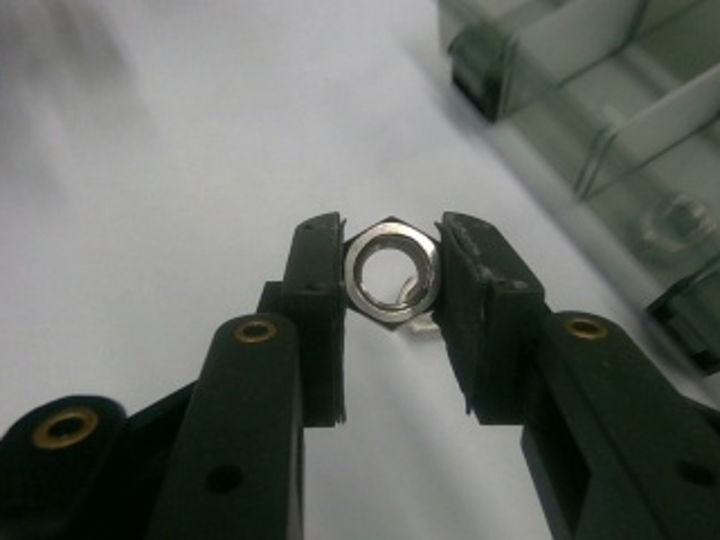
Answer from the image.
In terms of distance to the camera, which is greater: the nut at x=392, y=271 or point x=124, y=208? point x=124, y=208
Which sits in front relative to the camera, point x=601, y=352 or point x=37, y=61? point x=601, y=352
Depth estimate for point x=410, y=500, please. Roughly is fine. 16 cm
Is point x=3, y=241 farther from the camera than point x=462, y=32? yes
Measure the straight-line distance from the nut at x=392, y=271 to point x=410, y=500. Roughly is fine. 8 cm
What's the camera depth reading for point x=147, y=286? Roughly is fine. 20 cm
